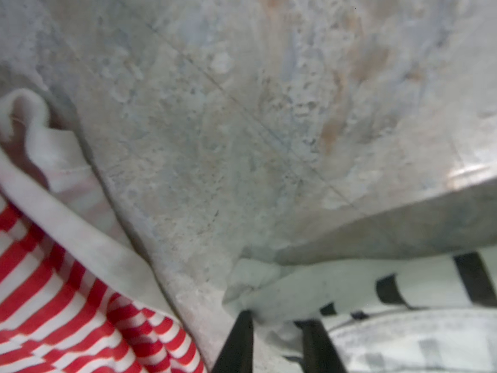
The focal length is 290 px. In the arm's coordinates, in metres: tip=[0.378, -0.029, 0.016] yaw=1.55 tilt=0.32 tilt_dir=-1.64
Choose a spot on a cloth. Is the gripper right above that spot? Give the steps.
Cloth: at (21, 310)
Going straight down, the gripper lands at: (274, 324)
Offset right in the picture ~ -0.076 m
Offset up in the picture ~ 0.007 m
Picture right, in the arm's axes = (cos(yaw), sin(yaw)) = (cos(1.55), sin(1.55)) = (0.021, 1.000)
Picture up, in the arm's axes = (-sin(yaw), cos(yaw)) = (-1.000, 0.021)
Move = offset right * picture right + offset up * picture up = -0.076 * (0.021, 1.000) + 0.007 * (-1.000, 0.021) = (-0.009, -0.076) m
Target = tip + move = (0.378, -0.029) + (-0.009, -0.076) = (0.369, -0.105) m
Distance to move = sqrt((-0.009)**2 + (-0.076)**2) = 0.077 m
Lined up (within 0.02 m)? 0.077 >= 0.02, so no
